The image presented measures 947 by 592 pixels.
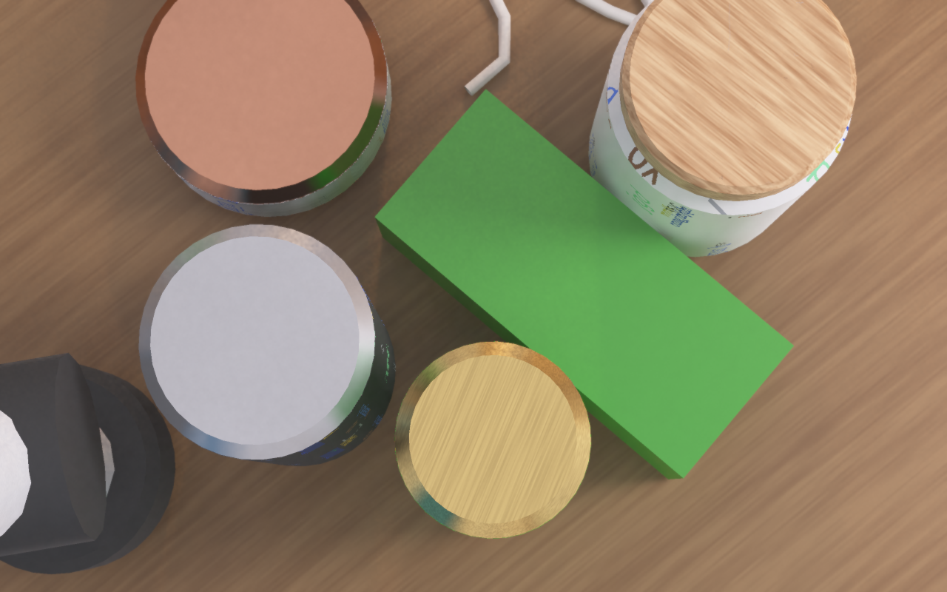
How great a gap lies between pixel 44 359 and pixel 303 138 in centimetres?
13.3

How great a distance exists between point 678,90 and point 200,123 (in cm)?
17.0

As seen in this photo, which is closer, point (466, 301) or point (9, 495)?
point (9, 495)

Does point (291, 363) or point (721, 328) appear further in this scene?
point (721, 328)

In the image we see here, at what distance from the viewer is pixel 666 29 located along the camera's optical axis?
0.484m

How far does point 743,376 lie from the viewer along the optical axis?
543 millimetres

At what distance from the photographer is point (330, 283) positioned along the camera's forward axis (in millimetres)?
469

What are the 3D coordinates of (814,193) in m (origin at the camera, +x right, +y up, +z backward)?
(0.120, 0.036, -0.595)

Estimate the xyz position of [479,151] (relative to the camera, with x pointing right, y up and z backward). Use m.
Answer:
(0.002, 0.047, -0.552)

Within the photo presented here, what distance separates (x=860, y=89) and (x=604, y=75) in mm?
91

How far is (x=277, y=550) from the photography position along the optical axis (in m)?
0.581

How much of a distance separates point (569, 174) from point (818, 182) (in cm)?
10.1

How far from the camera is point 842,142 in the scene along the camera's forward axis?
1.640 feet

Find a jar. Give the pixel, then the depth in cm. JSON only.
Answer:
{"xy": [722, 115], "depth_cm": 48.1}

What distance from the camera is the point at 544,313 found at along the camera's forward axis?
1.790 feet

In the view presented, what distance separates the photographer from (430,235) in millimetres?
549

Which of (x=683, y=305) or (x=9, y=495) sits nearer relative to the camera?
(x=9, y=495)

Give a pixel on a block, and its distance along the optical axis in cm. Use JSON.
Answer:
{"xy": [581, 286], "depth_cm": 54.7}

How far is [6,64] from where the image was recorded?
0.601 meters
